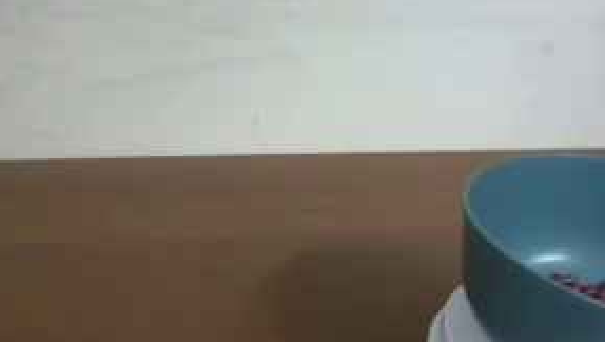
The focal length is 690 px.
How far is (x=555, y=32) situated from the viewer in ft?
2.217

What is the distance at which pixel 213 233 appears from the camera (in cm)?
50.2

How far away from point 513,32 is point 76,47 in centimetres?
38.7

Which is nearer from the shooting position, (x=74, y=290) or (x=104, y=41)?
(x=74, y=290)

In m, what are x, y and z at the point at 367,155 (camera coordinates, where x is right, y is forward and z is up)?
(0.058, 0.667, 0.014)

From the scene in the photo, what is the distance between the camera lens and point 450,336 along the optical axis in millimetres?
360

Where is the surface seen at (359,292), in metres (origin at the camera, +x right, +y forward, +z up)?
(0.036, 0.453, -0.079)

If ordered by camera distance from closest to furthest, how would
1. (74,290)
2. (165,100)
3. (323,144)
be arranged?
1. (74,290)
2. (165,100)
3. (323,144)

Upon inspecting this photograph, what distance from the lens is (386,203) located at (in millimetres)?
580

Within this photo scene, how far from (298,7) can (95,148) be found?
0.707ft

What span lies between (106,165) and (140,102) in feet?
0.208

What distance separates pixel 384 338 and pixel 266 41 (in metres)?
0.299

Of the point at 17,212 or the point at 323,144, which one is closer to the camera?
the point at 17,212

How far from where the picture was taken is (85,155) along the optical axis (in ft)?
1.988

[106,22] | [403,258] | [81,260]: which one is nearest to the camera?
[81,260]

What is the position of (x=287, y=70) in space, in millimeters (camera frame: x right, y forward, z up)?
(-16, 624, 88)

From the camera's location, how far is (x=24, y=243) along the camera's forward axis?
461 millimetres

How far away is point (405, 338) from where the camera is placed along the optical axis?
41.4cm

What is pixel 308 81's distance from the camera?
633mm

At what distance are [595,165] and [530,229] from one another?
49 mm

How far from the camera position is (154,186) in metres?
0.562

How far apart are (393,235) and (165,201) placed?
0.584ft

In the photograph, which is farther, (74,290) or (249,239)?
(249,239)
